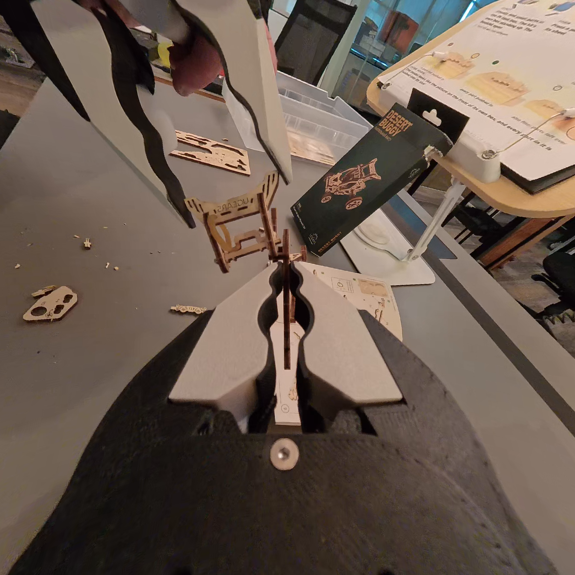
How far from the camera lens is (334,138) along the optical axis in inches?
20.06

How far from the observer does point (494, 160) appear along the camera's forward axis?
22.3cm

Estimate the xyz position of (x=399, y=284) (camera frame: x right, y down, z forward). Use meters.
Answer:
(0.166, -0.005, 0.358)

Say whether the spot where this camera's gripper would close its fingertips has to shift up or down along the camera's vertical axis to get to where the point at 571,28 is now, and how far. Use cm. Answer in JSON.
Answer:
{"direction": "up", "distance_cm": 27.4}

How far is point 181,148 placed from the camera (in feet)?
1.265

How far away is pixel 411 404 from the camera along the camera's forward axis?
6.3 cm

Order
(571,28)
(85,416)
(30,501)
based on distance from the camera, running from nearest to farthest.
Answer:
1. (30,501)
2. (85,416)
3. (571,28)

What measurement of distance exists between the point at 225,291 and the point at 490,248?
2060mm

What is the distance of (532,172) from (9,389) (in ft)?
1.379

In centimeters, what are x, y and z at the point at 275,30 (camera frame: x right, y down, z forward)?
(-19.1, -394.7, 370.7)

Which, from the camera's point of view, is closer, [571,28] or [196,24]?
[196,24]

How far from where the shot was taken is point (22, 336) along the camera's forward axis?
0.160m

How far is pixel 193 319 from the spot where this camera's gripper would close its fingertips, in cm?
11.0

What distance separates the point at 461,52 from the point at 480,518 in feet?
1.635

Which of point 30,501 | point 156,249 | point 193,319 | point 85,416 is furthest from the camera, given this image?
point 156,249

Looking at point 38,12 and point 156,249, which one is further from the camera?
point 156,249

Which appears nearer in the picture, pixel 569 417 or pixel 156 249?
pixel 156 249

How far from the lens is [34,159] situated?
10.28 inches

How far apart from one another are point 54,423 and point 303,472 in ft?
0.564

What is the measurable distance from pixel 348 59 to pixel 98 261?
5.659 m

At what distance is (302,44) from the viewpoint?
1372 millimetres

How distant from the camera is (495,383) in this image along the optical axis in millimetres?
299

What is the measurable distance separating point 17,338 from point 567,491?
48.6 centimetres

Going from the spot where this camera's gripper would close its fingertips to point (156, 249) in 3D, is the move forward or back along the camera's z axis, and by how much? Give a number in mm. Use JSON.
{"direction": "forward", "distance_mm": 92}

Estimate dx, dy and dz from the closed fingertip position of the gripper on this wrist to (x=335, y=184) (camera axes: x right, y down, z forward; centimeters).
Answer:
(6.3, -12.1, 16.5)

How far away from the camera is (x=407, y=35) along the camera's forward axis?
4.151m

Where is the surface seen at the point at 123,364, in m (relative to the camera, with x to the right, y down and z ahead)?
(-0.117, 0.054, 0.171)
